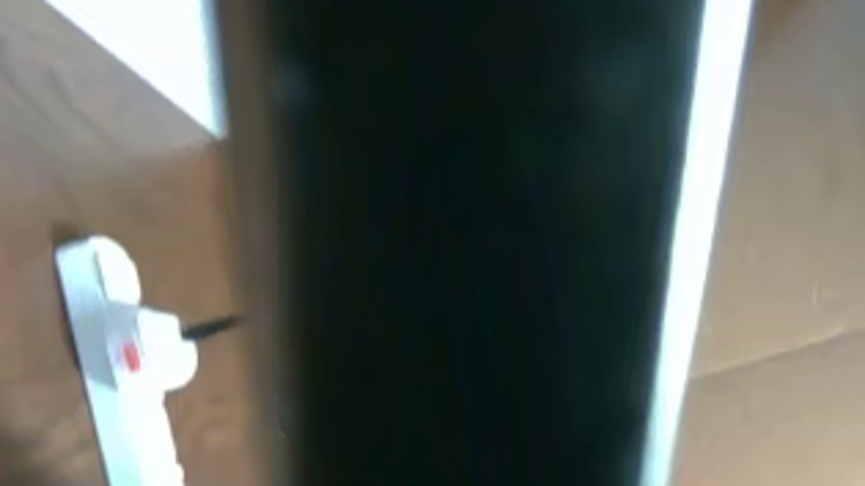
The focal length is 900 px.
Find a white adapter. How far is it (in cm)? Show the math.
Position in the image: (133, 352)
Edges: (92, 407), (183, 385)
Size in pixels = √((183 - 92)² + (407 - 385)²) = 94 px
Real size ≈ 5.6 cm
Depth = focal length · real size / size in pixels = 900 · 5.6 / 94 = 53.6 cm
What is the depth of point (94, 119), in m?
0.700
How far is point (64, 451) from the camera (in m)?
0.516
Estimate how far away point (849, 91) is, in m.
0.943
